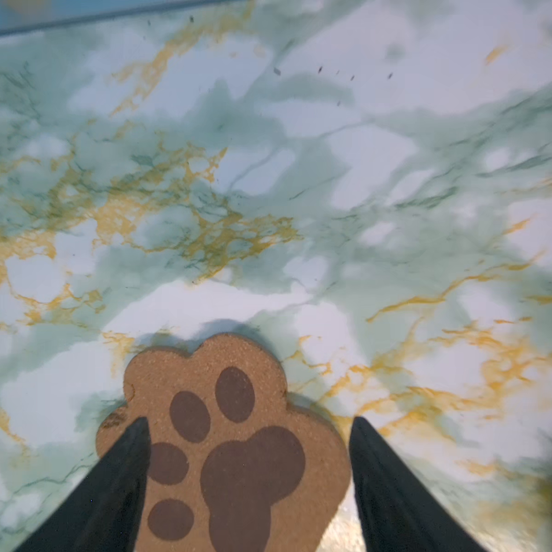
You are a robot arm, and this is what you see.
**Question:** Suppose you drive the end effector forward by 3 inches. Would you still come up short of the paw coaster @ x=250, y=466?
**Answer:** no

